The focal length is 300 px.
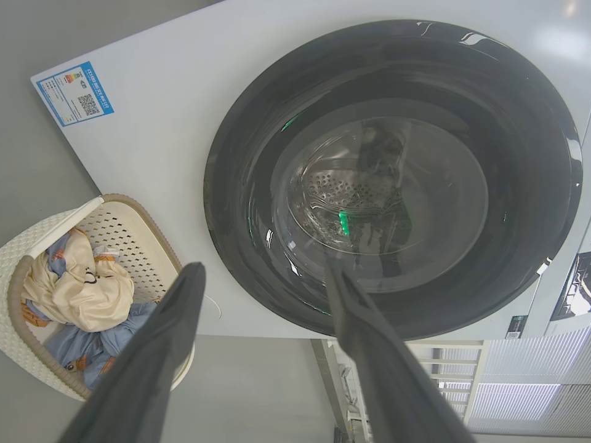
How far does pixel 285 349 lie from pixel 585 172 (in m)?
1.223

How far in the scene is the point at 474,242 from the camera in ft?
1.379

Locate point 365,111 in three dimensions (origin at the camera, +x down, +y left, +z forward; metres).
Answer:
(-0.124, -0.079, 0.346)

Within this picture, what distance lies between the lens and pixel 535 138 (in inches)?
12.49

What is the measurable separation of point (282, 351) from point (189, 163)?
108.9 centimetres

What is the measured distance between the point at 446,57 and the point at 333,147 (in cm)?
15.6

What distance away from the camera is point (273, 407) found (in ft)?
3.690

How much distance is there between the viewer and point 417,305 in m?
0.479

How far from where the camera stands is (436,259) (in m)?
0.459

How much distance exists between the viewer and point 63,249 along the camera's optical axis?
35.9cm

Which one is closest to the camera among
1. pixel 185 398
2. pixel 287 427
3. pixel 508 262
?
pixel 508 262

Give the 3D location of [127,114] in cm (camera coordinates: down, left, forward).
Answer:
(-13.9, 21.8, 37.6)

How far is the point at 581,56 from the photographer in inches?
11.49

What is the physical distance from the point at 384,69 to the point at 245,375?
3.071ft

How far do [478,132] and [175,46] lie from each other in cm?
34.4

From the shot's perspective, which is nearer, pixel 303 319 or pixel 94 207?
pixel 94 207

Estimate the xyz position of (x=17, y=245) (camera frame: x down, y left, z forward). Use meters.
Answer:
(0.025, 0.291, 0.292)

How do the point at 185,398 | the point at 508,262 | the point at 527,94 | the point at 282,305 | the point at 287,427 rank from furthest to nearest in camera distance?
the point at 287,427 → the point at 185,398 → the point at 282,305 → the point at 508,262 → the point at 527,94

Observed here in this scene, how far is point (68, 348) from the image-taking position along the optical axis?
0.387 meters

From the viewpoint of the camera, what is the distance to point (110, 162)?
42.4cm

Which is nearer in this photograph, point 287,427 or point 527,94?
point 527,94

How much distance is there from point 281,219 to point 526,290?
1.131 ft

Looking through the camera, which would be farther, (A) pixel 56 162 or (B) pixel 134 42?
(A) pixel 56 162
